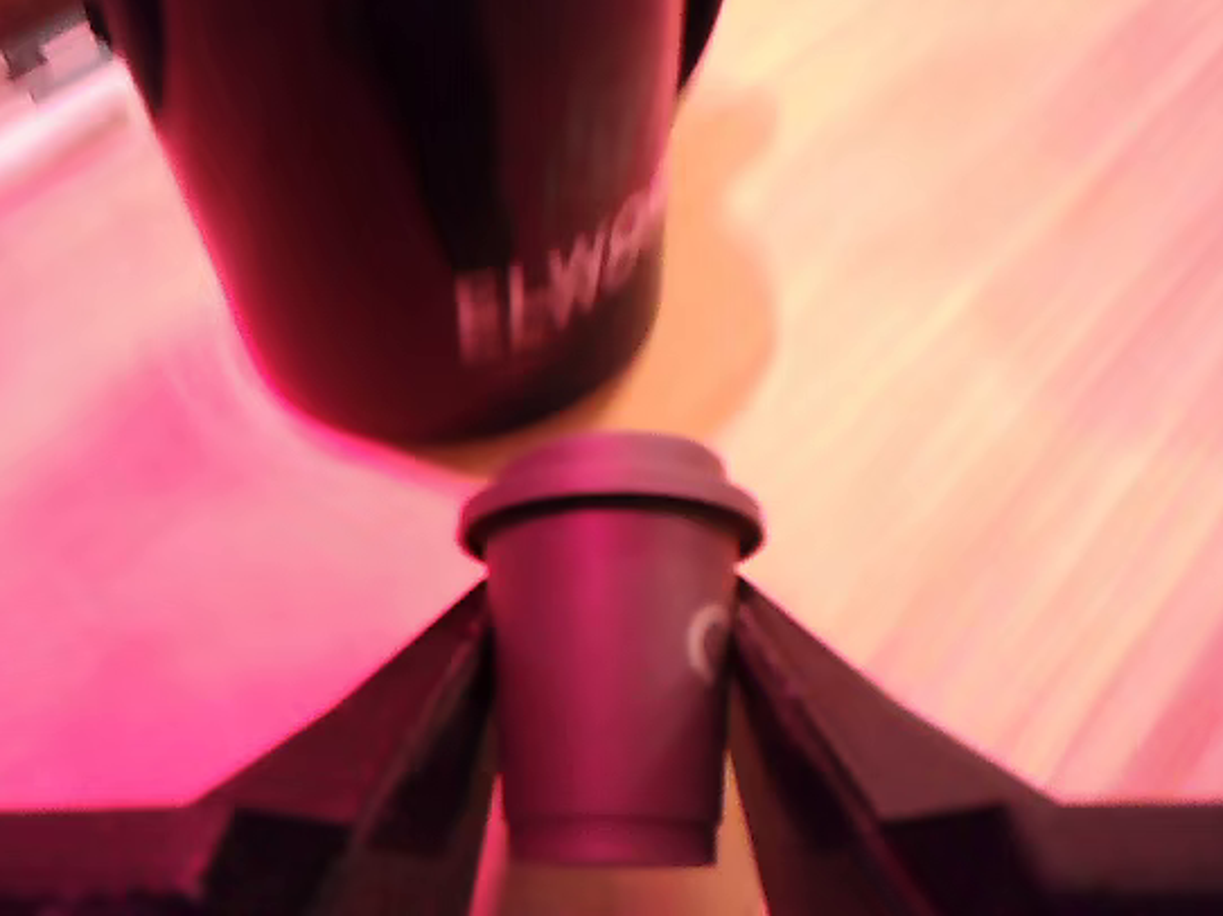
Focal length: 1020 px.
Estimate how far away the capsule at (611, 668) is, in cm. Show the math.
Real size ~ 4.1 cm
Opposite edges: (611, 434), (611, 867)
Size in pixels = 867 - 434 = 433 px
Distance = focal length * real size / size in pixels = 1020 * 4.1 / 433 = 9.7 cm
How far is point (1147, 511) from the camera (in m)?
0.163
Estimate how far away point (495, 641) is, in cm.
11.0
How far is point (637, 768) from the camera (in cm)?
9.7
